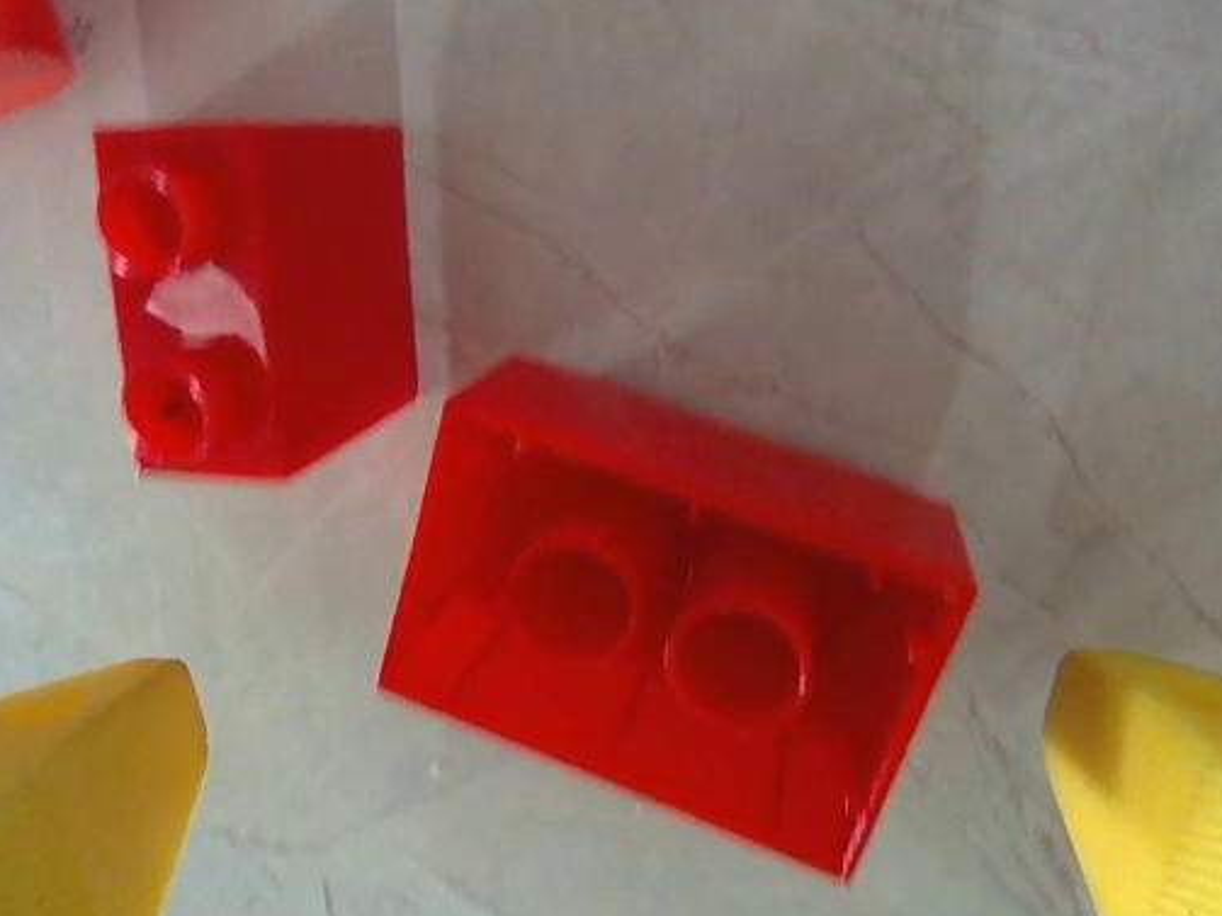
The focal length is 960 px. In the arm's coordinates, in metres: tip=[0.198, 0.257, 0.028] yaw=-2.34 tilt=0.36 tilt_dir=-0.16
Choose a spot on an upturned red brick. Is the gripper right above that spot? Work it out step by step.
Upturned red brick: at (679, 611)
Where the gripper would land: (620, 705)
Error right in the picture ≈ 0.007 m
Error up in the picture ≈ 0.012 m
Picture right, in the arm's axes = (cos(yaw), sin(yaw)) = (cos(-2.34), sin(-2.34)) = (-0.696, -0.718)
Picture up, in the arm's axes = (-sin(yaw), cos(yaw)) = (0.718, -0.696)
Move = error right × picture right + error up × picture up = 0.007 × (-0.696, -0.718) + 0.012 × (0.718, -0.696) = (0.004, -0.013) m
Goal = tip + move = (0.198, 0.257) + (0.004, -0.013) = (0.202, 0.244) m
Distance to move = √(0.004² + (-0.013)²) = 0.014 m
Lined up (within 0.02 m)? 0.014 < 0.02, so yes
